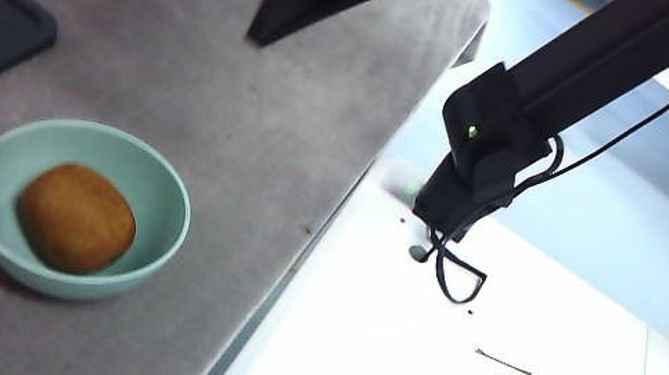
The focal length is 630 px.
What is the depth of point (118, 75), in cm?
51.9
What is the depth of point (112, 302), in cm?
40.9
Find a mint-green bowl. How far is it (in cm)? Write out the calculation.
Pixel: (35, 148)
Endpoints: (3, 134), (146, 277)
Span in the image = √((146 - 3)² + (277 - 134)²) = 202 px
True span ≈ 12.0 cm
Depth = focal length · true span / span in the image = 630 · 12.0 / 202 = 37.4 cm
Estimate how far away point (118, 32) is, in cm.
54.6
